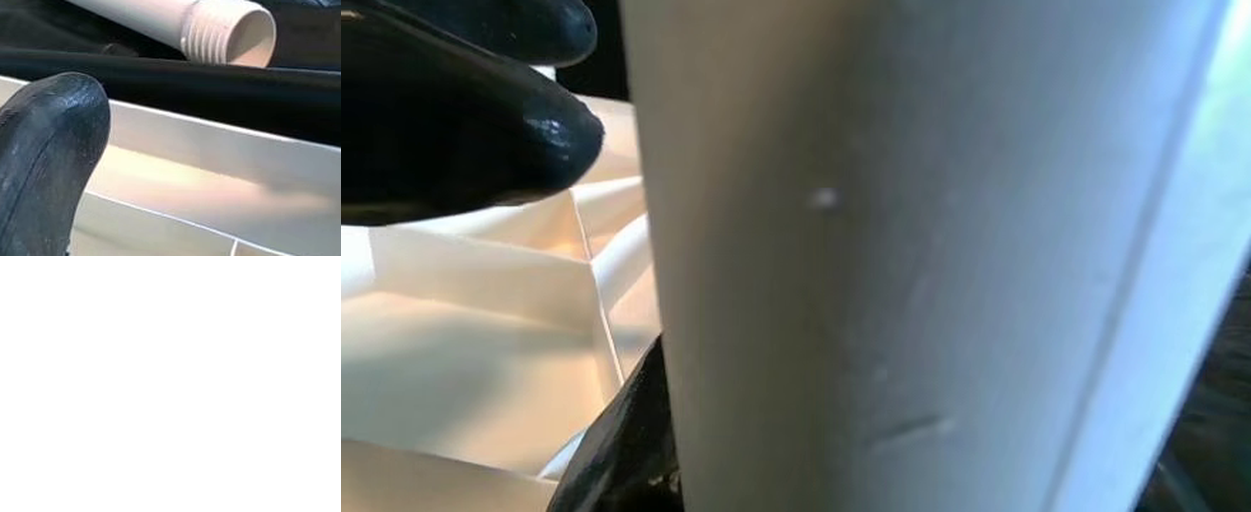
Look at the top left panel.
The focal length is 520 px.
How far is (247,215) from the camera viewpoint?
18.0 centimetres

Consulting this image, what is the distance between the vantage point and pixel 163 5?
10.87 inches

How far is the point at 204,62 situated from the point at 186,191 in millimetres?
75

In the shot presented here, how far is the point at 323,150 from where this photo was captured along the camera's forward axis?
174mm

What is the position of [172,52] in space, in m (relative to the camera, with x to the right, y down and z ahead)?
(0.001, -0.044, 0.294)

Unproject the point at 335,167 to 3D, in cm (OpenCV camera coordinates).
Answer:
(5.5, 1.3, 17.2)

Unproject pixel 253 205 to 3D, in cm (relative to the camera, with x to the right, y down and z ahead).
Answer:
(2.9, 2.7, 18.4)

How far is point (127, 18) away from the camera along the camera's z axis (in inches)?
11.75

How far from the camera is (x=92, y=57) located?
26.4 cm

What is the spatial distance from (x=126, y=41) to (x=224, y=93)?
10.3 centimetres

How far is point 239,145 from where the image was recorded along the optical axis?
190mm

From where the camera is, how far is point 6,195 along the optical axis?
0.07m

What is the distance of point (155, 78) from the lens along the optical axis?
0.24 meters

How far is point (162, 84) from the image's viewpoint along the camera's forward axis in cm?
24.1

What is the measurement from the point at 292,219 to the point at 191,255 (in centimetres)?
3.7

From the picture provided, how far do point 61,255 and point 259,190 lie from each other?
0.12 m
